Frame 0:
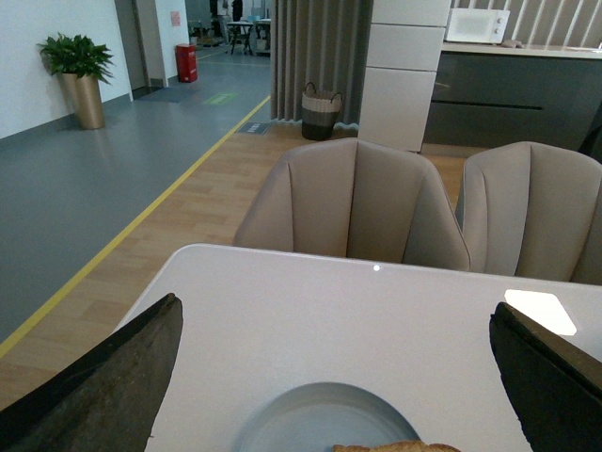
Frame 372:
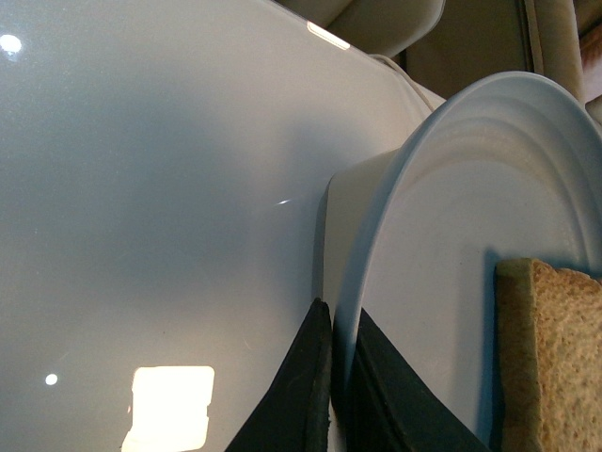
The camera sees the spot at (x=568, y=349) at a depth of 0.144 metres.
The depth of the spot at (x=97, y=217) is 0.323 metres.
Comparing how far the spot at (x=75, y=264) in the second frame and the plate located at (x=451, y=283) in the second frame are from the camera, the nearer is the plate located at (x=451, y=283) in the second frame.
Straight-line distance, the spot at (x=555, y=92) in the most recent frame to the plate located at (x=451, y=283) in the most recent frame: 0.084 metres.
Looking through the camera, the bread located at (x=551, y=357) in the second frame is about 0.138 metres away.
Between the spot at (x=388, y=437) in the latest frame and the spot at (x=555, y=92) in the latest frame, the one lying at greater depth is the spot at (x=555, y=92) in the latest frame.
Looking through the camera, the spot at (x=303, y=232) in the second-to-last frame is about 0.846 metres away.
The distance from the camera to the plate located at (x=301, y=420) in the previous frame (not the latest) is 0.440 metres.
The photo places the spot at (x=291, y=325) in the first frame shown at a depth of 0.588 metres.
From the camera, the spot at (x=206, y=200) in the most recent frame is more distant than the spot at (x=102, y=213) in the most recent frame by 0.056 metres.
